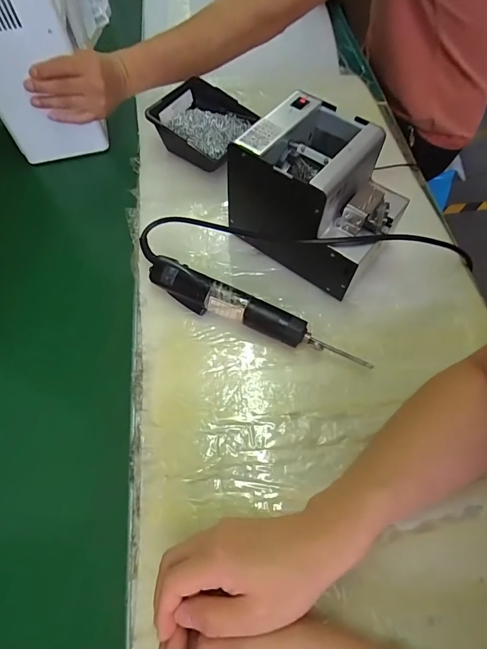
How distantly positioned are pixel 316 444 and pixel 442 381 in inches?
5.48

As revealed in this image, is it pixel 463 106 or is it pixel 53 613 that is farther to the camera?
pixel 463 106

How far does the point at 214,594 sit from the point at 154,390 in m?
0.204

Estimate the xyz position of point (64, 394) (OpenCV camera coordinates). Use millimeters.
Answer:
(-346, 135, 730)

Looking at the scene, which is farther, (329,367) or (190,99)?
(190,99)

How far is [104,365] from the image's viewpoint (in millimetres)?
744

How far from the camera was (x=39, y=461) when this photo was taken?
70.9cm

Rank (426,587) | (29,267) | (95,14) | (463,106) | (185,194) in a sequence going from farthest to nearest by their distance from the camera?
1. (463,106)
2. (95,14)
3. (29,267)
4. (185,194)
5. (426,587)

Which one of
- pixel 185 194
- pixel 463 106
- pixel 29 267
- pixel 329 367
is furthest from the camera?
pixel 463 106

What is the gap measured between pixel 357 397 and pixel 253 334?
0.445 ft

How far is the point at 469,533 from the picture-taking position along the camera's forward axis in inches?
13.90

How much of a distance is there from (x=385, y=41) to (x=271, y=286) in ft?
1.853

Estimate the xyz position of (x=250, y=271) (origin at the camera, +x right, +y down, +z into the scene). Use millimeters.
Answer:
(9, -69, 492)

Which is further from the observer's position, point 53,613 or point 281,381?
point 53,613

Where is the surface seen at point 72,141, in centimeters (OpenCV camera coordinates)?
(-27.5, -29.5, 60.8)

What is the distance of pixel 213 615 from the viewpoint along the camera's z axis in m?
0.260

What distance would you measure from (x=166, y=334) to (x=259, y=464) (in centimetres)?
18.2

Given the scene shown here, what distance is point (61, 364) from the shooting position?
720 millimetres

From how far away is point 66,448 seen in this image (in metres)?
0.730

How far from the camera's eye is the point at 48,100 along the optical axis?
0.533 metres

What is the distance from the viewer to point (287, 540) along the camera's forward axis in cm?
27.7

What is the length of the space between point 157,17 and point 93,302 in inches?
29.13

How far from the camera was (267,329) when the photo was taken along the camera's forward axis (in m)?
0.433
